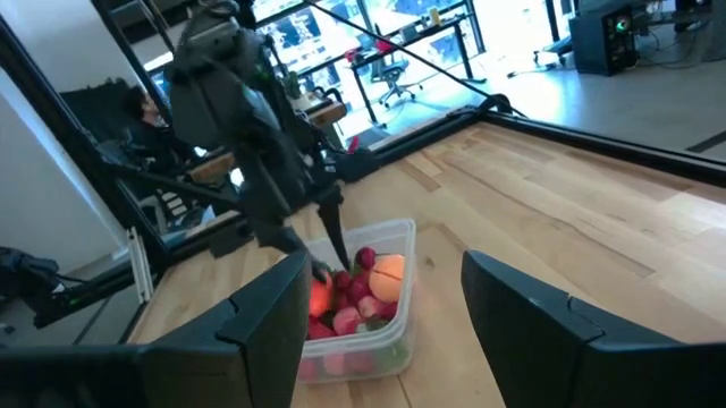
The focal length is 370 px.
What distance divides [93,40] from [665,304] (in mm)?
4272

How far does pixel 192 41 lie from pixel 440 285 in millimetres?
343

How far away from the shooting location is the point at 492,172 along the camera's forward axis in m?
0.579

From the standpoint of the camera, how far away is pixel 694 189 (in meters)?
0.379

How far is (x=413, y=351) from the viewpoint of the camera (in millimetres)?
334

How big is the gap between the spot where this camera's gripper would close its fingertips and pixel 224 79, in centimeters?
23.3

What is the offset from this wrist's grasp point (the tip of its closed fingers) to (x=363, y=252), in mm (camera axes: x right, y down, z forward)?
(-8, 36, 313)

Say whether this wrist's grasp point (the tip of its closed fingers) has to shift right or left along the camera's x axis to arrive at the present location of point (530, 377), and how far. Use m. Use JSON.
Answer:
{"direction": "right", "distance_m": 0.023}

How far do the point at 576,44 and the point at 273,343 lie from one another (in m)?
4.427

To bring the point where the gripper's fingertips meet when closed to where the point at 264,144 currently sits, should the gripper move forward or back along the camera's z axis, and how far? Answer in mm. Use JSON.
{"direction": "forward", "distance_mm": 192}

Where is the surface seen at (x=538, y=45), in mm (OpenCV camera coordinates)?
(2072, -1853, 4274)

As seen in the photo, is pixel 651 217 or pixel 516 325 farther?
pixel 651 217

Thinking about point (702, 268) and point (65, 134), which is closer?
point (702, 268)

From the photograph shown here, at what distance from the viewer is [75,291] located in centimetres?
75.5

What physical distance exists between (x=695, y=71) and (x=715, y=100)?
60.2 cm

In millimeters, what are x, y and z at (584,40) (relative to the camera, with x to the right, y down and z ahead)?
(2150, -1577, 3503)

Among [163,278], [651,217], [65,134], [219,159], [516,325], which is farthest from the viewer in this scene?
[219,159]

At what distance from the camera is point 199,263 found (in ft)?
2.384

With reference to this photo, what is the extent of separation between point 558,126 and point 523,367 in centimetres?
62.6

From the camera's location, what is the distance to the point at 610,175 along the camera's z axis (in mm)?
457

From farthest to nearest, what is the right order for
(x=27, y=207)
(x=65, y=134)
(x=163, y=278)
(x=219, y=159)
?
(x=27, y=207), (x=219, y=159), (x=163, y=278), (x=65, y=134)

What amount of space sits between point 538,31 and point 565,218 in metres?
4.669

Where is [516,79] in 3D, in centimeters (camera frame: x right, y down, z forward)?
(185.0, -148.0, 435.8)

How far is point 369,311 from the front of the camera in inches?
14.20

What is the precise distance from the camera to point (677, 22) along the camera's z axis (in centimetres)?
327.0

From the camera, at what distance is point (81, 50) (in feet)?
10.714

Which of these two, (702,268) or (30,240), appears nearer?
(702,268)
